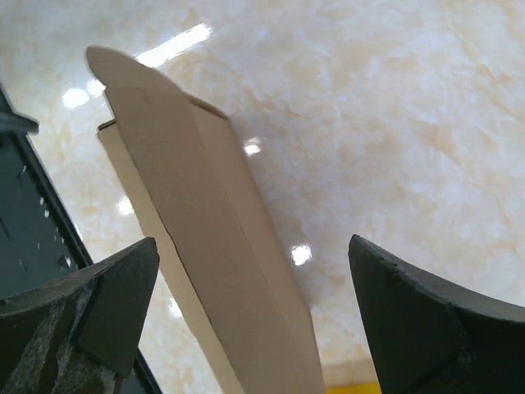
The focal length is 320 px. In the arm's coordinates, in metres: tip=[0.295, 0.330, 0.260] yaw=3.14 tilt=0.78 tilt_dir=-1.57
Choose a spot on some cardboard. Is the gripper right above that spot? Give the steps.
Cardboard: pixel (175, 153)
Going straight down, the gripper lands at: (257, 199)
Error right in the image ≈ -0.045 m
Error up in the image ≈ 0.043 m
Image right, in the arm's axes = (cos(yaw), sin(yaw)) = (cos(3.14), sin(3.14)) = (-1.000, 0.002)
Image up, in the arm's axes = (-sin(yaw), cos(yaw)) = (-0.002, -1.000)
Move = error right * image right + error up * image up = -0.045 * (-1.000, 0.002) + 0.043 * (-0.002, -1.000) = (0.045, -0.043) m
Goal = tip + move = (0.295, 0.330) + (0.045, -0.043) = (0.340, 0.287) m
Distance to move = sqrt(0.045^2 + (-0.043)^2) = 0.062 m
Lined up (within 0.02 m)? 0.062 >= 0.02, so no
